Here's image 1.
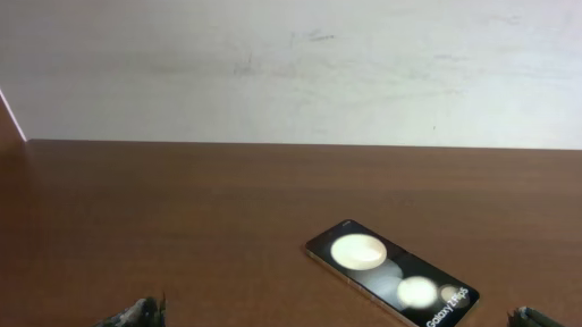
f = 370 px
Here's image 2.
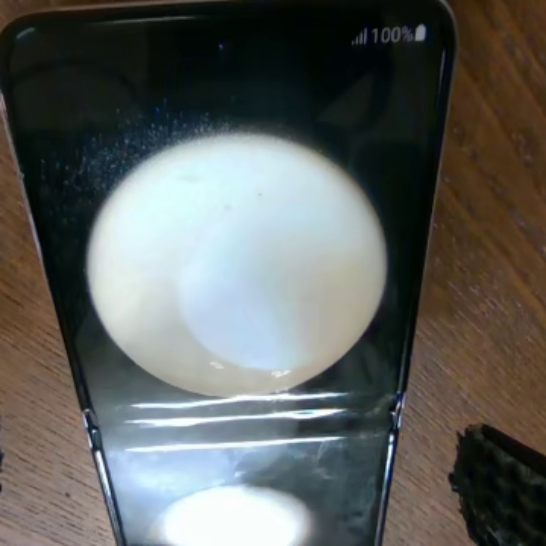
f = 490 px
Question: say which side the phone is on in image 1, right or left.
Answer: right

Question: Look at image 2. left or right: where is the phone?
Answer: left

